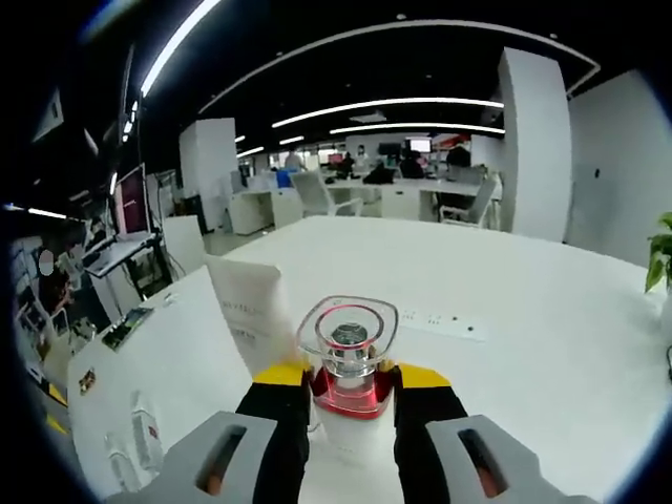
Tell me the distance between the camera and pixel (467, 133). Answer in m. Tell me briefly.
Answer:
The depth is 4.03 m.
please estimate depth for pixel (343, 259)
Answer in m. Tell me briefly.
Answer:
0.56 m or so.
What depth does the camera see pixel (421, 386) at, in m? Tell me briefly.
Answer:
Around 0.08 m.
Pixel (474, 107) is how far from the camera, in m? Tell me briefly.
Answer:
About 3.56 m.
How far is pixel (343, 259) away from pixel (333, 152), in m? Tell me briefly.
Answer:
My estimate is 5.45 m.
Relative to pixel (507, 271), how far back does pixel (333, 152) sit, in m? Tell me briefly.
Answer:
Roughly 4.75 m farther from the camera.
